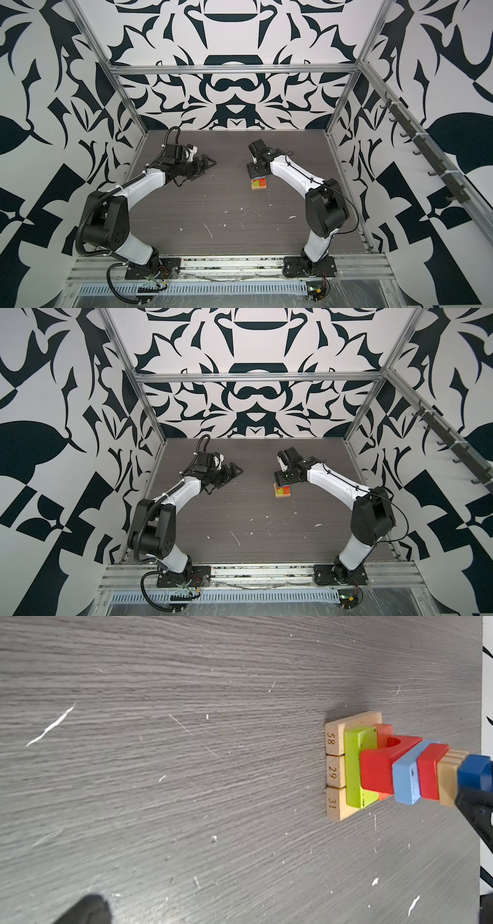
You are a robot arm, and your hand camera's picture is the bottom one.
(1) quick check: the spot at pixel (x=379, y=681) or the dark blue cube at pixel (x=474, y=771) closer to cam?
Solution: The dark blue cube at pixel (x=474, y=771)
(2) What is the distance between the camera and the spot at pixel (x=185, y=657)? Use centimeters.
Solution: 21.6 cm
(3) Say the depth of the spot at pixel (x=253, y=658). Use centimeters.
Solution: 25.1 cm
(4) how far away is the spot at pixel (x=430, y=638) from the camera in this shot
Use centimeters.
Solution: 45.1 cm
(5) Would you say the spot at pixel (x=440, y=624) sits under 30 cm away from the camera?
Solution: Nope
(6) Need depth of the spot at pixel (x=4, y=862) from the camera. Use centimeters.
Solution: 17.6 cm
